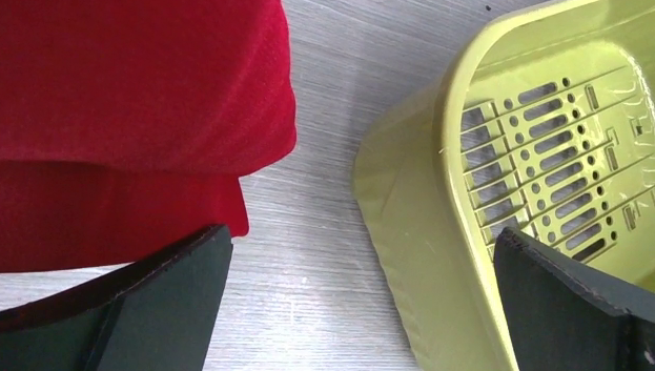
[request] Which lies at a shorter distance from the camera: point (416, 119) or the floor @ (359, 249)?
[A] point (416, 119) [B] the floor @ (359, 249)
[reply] [A]
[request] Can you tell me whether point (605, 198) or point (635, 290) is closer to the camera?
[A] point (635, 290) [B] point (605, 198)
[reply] [A]
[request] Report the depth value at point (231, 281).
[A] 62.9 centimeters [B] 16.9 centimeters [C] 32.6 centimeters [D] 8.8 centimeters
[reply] [C]
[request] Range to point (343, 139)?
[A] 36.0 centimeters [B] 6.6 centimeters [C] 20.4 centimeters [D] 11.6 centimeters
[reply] [A]
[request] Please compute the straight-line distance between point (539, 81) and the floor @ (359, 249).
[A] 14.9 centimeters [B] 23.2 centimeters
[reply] [B]
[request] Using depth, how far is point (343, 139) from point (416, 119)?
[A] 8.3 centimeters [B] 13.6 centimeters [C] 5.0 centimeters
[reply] [B]
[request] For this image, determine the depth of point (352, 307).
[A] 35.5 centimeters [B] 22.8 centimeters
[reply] [A]
